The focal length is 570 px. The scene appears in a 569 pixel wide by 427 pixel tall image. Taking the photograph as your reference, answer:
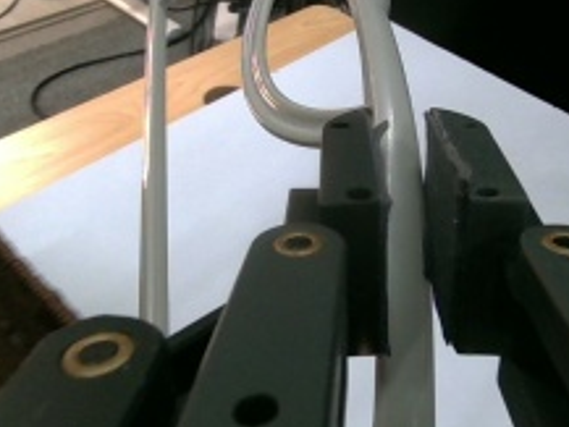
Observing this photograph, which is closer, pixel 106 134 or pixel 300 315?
pixel 300 315

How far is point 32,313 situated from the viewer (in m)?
0.32

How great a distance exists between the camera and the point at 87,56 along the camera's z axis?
1794 millimetres

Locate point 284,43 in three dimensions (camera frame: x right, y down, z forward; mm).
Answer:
(2, -206, 694)

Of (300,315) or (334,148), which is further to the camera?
(334,148)

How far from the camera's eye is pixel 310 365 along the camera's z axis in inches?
2.28

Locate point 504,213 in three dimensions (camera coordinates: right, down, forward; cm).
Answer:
(3.2, 0.0, 8.0)

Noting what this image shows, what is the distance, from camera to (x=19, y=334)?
15.14 inches

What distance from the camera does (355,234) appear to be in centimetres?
8.4

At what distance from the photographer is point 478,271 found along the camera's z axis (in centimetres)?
8.4

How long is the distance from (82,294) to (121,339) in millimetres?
364

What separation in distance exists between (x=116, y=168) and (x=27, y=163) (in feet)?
0.26

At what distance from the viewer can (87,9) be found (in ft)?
6.54

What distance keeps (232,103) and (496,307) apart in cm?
51.5

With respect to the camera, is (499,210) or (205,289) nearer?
(499,210)

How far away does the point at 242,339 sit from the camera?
0.206ft

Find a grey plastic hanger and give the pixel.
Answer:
(389, 56)

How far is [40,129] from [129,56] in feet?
4.42
